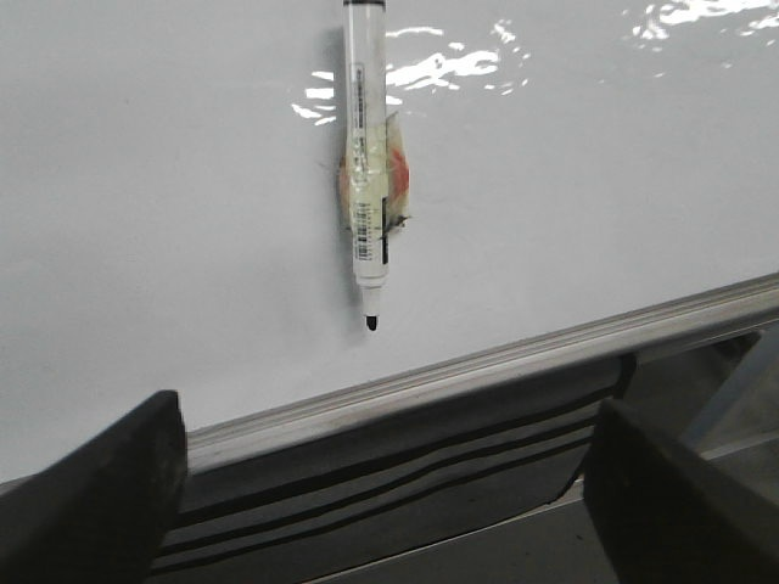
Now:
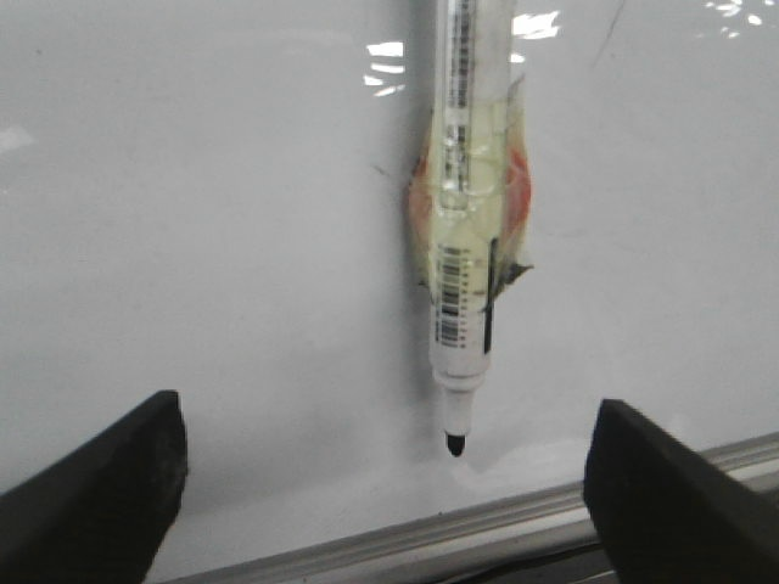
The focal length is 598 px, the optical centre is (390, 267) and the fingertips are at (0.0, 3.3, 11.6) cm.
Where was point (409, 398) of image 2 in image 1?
[346, 303]
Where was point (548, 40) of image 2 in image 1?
[415, 90]
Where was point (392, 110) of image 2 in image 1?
[328, 130]
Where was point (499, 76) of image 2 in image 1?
[379, 111]
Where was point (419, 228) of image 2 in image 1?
[344, 195]
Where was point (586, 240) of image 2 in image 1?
[446, 204]
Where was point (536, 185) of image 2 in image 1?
[412, 172]
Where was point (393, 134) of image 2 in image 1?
[329, 144]
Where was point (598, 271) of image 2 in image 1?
[455, 223]
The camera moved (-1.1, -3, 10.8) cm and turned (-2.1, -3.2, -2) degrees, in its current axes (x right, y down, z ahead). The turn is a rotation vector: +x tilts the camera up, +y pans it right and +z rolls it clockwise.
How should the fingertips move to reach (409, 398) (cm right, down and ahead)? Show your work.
Match in image 1: (346, 303)
Lens distortion: small
Without the rotation = (346, 303) rotated by (2.1, 3.2, 2) degrees = (379, 280)
Shift in y = 280 − 398 = -118 px
Pixels from centre = 280 − 267 = 13 px
Depth = (focal length × move down − pixels from centre × move ahead) ÷ shift = (598 × (-3) − 13 × 10.8) ÷ (-118) = (-1794 − 140.4) ÷ (-118) = -1934.4 ÷ (-118) = 16.4 cm
Right of the camera = (x − centre x) × depth ÷ focal length = (409 − 390) × 16.4 ÷ 598 = 0.5 cm
Down from the camera = (y − centre y) × depth ÷ focal length = (398 − 267) × 16.4 ÷ 598 = 3.6 cm
From the fingertips = (right, down, depth) − fingertips = (0.5, 3.6, 16.4) − (0.0, 3.3, 11.6) = (0.5, 0.3, 4.8) cm
Between the fingers? no
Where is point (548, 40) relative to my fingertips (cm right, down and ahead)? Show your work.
Match in image 1: (415, 90)
Lens distortion: small
Without the rotation = (415, 90) rotated by (2.1, 3.2, 2) degrees = (456, 67)
Shift in x = 456 − 548 = -92 px
Pixels from centre = 456 − 390 = 66 px
Depth = (focal length × move right − pixels from centre × move ahead) ÷ shift = (598 × (-1.1) − 66 × 10.8) ÷ (-92) = (-657.8 − 712.8) ÷ (-92) = -1370.6 ÷ (-92) = 14.9 cm
Right of the camera = (x − centre x) × depth ÷ focal length = (548 − 390) × 14.9 ÷ 598 = 3.9 cm
Down from the camera = (y − centre y) × depth ÷ focal length = (40 − 267) × 14.9 ÷ 598 = -5.7 cm
From the fingertips = (right, down, depth) − fingertips = (3.9, -5.7, 14.9) − (0.0, 3.3, 11.6) = (3.9, -9.0, 3.3) cm
Between the fingers? no
